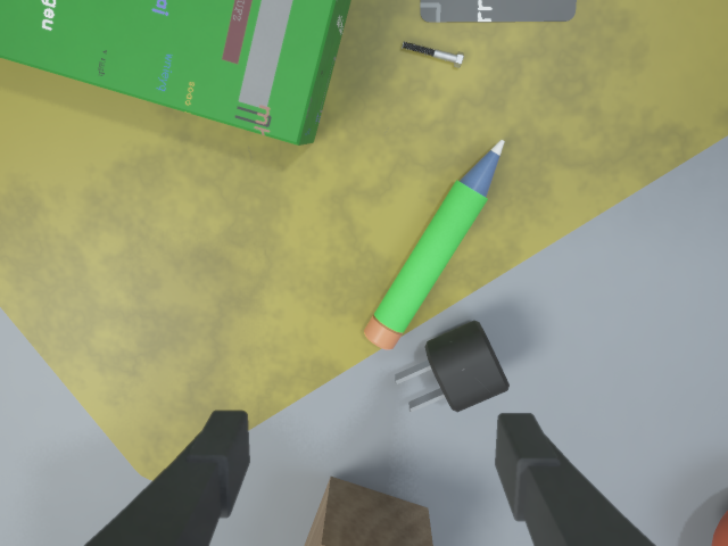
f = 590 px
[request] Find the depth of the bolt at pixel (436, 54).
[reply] 0.208 metres
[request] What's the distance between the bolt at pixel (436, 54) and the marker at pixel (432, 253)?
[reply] 0.070 metres
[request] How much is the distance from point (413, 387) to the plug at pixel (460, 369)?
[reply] 0.036 metres
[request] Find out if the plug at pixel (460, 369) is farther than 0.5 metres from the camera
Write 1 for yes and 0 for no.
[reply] 0
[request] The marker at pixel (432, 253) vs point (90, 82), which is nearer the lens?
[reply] point (90, 82)
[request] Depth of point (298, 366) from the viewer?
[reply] 0.241 metres
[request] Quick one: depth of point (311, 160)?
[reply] 0.222 metres
